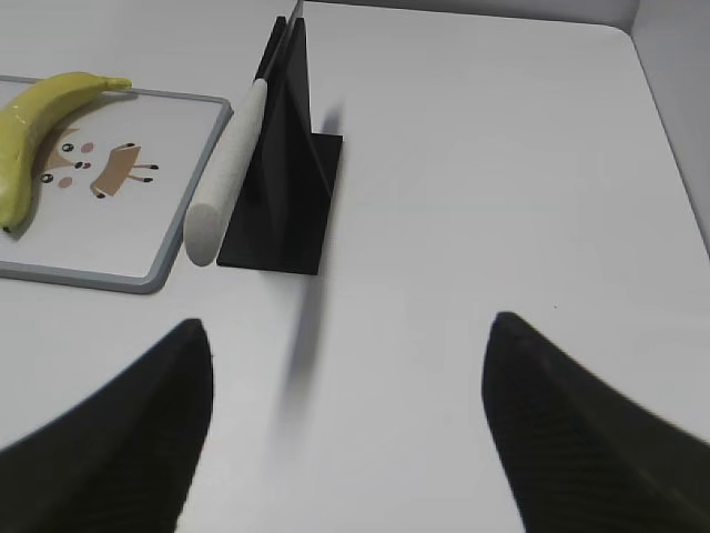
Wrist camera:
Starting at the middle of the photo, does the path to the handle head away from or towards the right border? Away from.
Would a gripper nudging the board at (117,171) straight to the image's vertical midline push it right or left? Right.
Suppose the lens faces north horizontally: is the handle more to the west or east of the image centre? West.
